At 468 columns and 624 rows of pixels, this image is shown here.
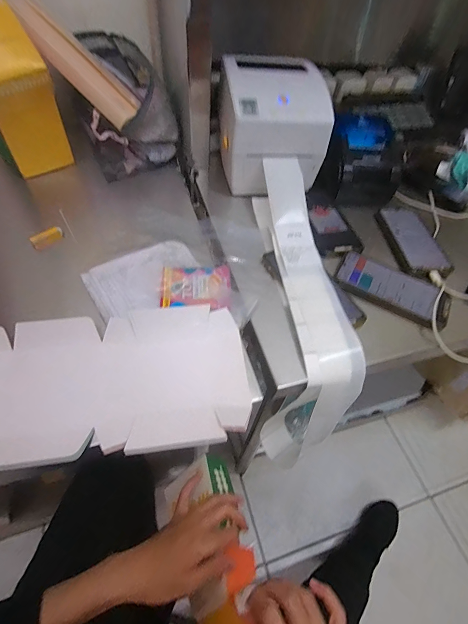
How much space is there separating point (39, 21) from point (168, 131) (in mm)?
258

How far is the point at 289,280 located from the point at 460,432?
1.12m

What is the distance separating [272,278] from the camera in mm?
488

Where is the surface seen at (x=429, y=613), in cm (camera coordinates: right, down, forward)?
(56.0, 86.5, 89.9)

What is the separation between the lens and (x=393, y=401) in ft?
3.56

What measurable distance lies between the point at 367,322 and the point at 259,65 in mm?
476

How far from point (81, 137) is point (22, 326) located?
509 millimetres

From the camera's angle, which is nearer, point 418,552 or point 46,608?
point 46,608

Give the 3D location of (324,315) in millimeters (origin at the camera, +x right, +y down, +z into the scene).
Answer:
(127, 5, 437)

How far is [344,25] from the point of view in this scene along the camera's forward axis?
0.75 metres

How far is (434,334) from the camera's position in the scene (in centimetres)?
44.2

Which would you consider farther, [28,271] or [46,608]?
[28,271]

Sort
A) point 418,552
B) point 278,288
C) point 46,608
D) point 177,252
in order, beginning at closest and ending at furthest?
1. point 46,608
2. point 278,288
3. point 177,252
4. point 418,552

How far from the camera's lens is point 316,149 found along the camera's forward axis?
0.55 metres

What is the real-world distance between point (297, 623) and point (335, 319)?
319 millimetres

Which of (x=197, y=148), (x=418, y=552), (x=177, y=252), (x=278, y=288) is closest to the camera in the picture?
(x=278, y=288)

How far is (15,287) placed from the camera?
0.66m

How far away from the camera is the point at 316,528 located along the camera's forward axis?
101.4cm

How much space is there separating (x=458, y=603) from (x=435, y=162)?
1.21m

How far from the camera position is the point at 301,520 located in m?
1.03

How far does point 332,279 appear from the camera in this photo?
1.575 feet

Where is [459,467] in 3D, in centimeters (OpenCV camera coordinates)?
(81.0, 55.7, 112.5)

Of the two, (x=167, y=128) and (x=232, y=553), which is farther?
(x=167, y=128)
